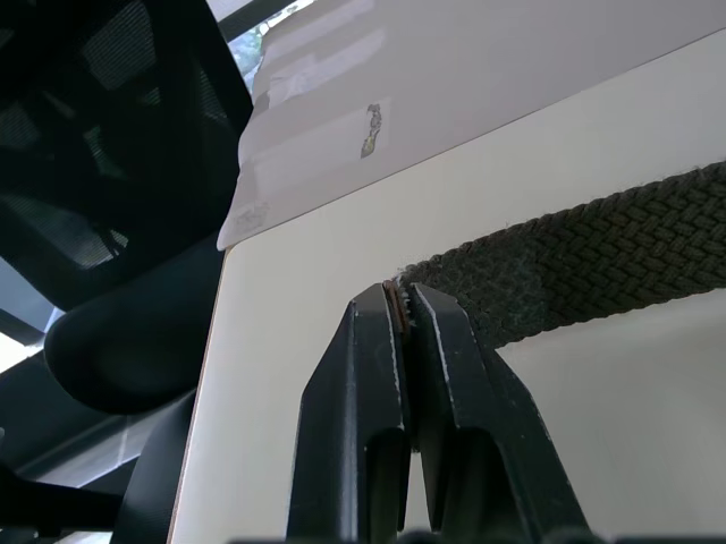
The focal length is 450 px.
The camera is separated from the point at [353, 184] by 25.7 centimeters.
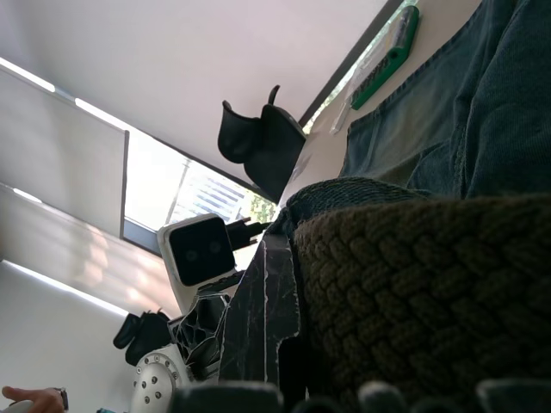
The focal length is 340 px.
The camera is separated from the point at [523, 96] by 19.3 centimeters.
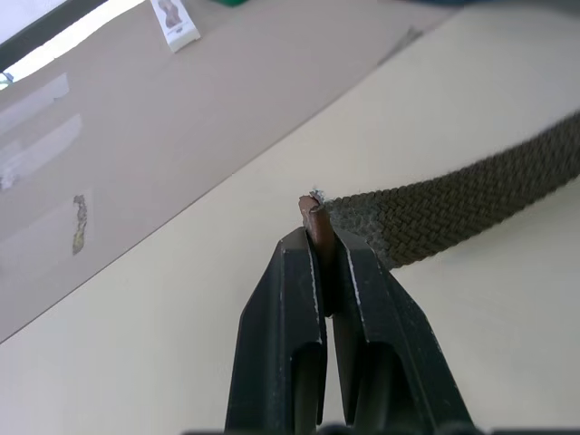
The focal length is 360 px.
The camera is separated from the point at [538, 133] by 15.9 centimeters.
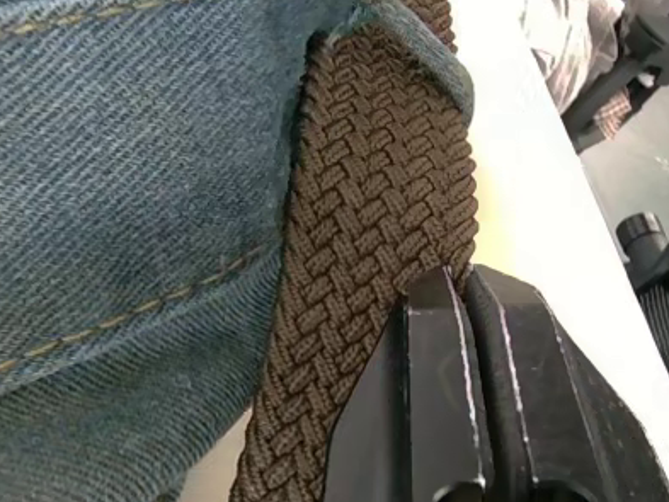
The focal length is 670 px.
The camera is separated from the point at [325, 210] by 9.4 centimeters.
